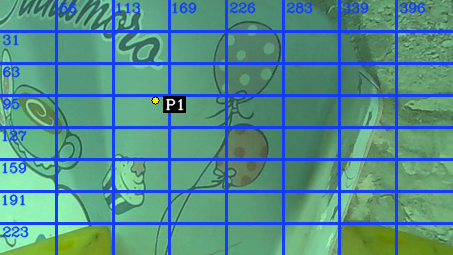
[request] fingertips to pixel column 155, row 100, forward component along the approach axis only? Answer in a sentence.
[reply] It's 0.013 m.
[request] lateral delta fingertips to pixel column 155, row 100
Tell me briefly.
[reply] 0.018 m to the left, more or less.
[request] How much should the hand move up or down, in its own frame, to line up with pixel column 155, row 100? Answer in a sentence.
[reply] That's 0.033 m up, gripper frame.
